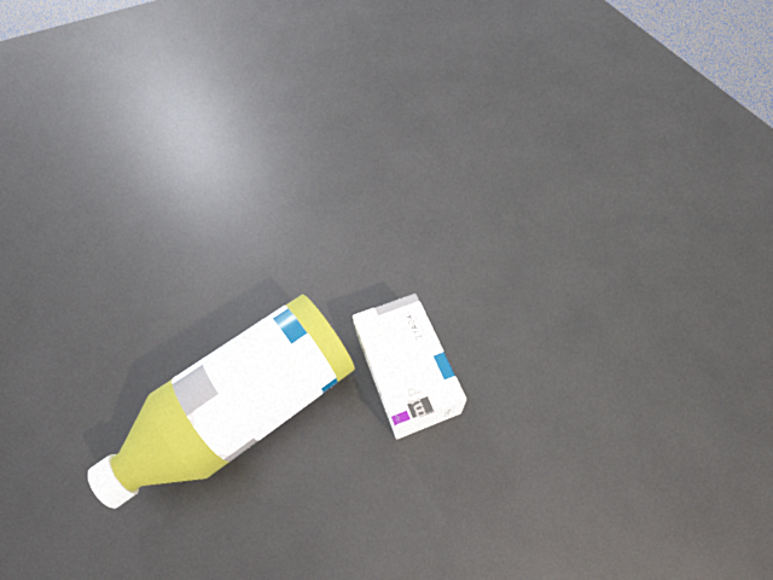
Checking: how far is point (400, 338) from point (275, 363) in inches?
Roughly 3.5 in
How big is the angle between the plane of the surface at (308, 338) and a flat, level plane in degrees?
Roughly 19 degrees
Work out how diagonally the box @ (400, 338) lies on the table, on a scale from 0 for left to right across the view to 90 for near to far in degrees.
Roughly 69 degrees
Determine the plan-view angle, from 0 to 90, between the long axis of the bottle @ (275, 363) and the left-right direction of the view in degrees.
Roughly 38 degrees
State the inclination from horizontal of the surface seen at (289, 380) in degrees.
Roughly 45 degrees
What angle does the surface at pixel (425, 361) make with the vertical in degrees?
Roughly 90 degrees
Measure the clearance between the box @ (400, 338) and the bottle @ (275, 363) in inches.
Roughly 0.5 in
